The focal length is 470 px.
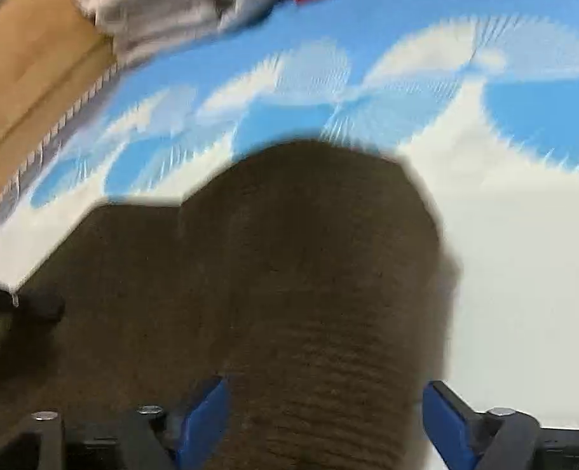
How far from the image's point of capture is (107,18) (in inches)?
44.45

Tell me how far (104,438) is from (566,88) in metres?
0.471

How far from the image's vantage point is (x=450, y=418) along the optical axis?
0.098 meters

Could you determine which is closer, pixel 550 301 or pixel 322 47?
pixel 550 301

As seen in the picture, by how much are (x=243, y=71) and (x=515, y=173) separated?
54.7 cm

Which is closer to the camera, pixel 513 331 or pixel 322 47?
pixel 513 331

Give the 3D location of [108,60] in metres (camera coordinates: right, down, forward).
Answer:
(-0.525, -0.508, 1.247)

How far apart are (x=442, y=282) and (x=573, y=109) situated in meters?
0.220

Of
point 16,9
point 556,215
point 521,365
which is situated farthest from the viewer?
point 16,9

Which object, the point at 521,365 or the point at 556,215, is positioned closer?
the point at 521,365

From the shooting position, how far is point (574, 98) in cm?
37.8

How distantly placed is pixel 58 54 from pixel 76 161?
1.551ft

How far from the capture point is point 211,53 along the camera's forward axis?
942 mm

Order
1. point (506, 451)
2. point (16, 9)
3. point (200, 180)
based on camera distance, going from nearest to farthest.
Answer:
1. point (506, 451)
2. point (200, 180)
3. point (16, 9)

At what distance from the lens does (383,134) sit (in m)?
0.469

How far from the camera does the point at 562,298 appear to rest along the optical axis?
10.41 inches

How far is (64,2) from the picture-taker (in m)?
1.137

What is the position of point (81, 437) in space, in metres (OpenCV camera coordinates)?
(-0.043, 0.040, 0.084)

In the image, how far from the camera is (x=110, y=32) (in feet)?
3.835

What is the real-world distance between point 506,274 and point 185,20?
995 mm

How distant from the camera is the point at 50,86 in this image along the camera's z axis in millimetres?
1141

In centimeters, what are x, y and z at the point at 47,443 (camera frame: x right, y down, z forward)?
(-4.6, 3.8, 7.5)

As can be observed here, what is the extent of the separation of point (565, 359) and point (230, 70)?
73.0cm
